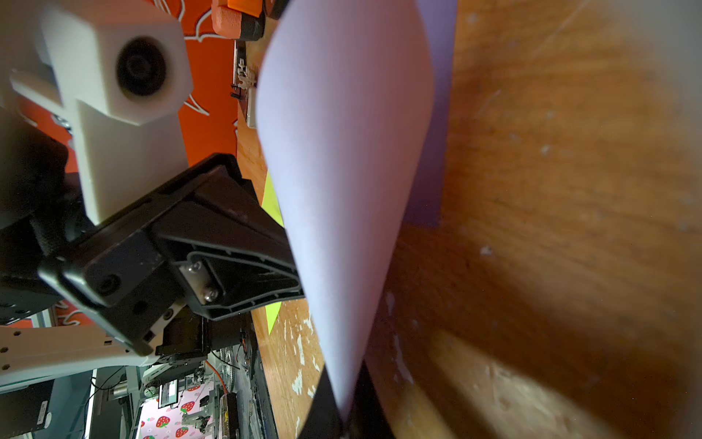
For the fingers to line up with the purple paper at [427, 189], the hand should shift 3cm to the right.
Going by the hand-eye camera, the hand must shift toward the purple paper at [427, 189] up.
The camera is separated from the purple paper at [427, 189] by 9cm.
